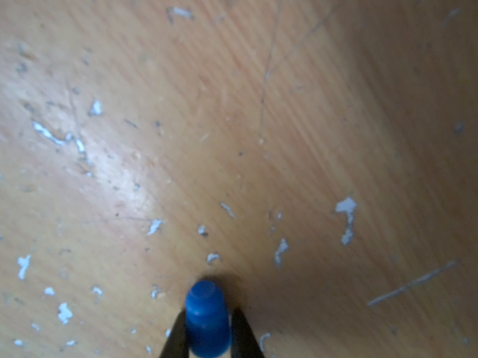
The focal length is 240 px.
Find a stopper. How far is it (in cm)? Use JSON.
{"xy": [208, 319], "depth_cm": 7.9}
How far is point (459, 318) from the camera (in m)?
0.09
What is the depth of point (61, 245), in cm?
8.2
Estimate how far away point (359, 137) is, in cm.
6.4
